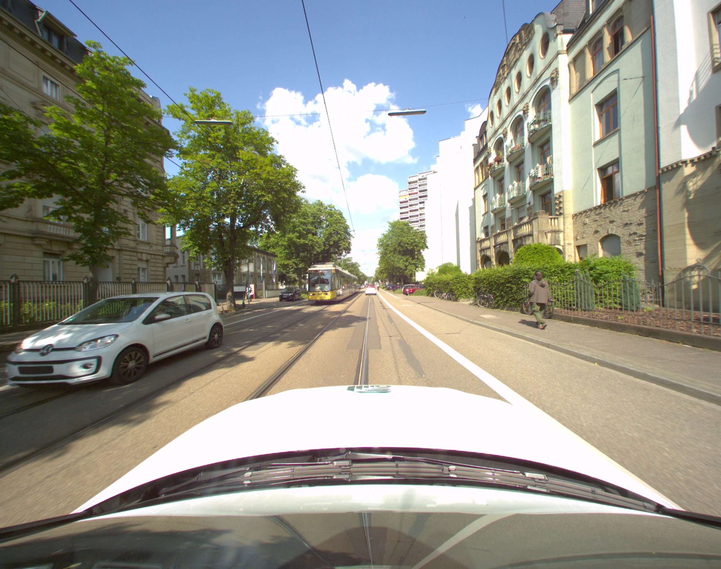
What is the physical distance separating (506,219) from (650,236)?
40.7 feet

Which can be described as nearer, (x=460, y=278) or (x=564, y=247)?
(x=564, y=247)

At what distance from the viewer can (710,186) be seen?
32.4 feet

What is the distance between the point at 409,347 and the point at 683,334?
554 cm

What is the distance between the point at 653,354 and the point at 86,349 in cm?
967

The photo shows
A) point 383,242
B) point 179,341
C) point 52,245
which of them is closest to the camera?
point 179,341

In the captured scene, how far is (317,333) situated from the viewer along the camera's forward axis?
878 cm

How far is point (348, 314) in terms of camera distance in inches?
564

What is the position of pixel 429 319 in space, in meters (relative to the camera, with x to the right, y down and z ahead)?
(2.77, 1.54, 11.61)

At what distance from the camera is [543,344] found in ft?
20.7

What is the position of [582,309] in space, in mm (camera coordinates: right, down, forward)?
(6628, 786, 8224)

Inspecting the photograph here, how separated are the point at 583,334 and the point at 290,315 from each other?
40.6 feet

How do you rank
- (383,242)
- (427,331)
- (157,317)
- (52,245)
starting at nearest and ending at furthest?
(157,317)
(427,331)
(52,245)
(383,242)

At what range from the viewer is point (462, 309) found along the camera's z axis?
1480cm

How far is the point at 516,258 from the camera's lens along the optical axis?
44.8 feet

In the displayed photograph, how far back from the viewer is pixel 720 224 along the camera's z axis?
961cm

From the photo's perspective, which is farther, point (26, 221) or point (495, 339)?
point (26, 221)

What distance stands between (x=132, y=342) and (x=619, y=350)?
29.6 feet

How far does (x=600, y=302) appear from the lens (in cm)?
1140

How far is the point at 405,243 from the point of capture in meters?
44.3

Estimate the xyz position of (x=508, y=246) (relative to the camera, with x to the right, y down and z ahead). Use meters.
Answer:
(10.75, -2.71, 20.24)

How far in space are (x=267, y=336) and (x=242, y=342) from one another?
882 millimetres
